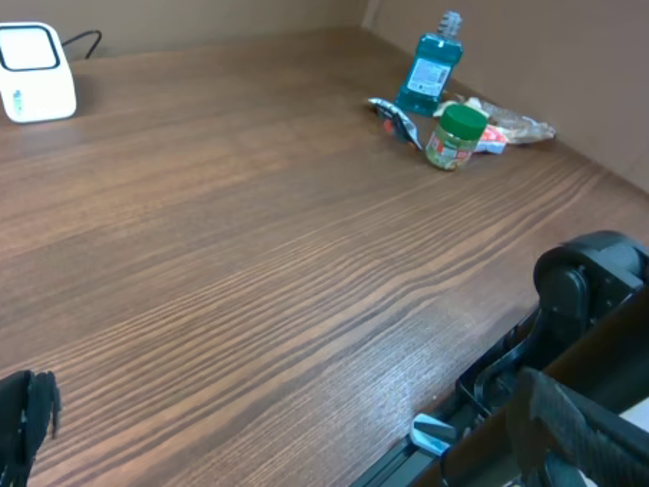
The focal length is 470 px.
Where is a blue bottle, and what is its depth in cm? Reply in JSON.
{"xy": [440, 50], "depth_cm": 74.6}
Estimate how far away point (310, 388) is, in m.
0.415
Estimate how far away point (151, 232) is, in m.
0.515
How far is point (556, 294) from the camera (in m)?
0.372
